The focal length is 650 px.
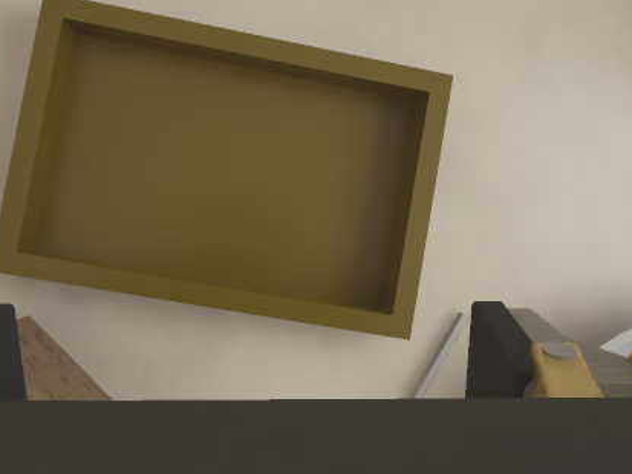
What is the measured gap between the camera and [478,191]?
0.203 meters

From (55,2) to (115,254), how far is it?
7.1cm

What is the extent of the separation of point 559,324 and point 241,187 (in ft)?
0.355

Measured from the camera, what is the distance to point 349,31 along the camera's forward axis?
0.649 feet

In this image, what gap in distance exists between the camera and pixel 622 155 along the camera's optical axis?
20.8 cm

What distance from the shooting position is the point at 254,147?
19.1 centimetres

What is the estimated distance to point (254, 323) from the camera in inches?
7.64

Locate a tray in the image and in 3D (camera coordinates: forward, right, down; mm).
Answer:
(221,168), at (190, -28, -20)

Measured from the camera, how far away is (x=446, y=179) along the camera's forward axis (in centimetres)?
20.1

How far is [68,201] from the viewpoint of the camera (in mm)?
185

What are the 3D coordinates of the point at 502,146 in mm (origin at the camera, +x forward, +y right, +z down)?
(204, 59, -29)

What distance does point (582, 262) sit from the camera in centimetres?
20.7

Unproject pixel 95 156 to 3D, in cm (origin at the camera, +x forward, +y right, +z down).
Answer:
(18.6, -6.4, -2.3)
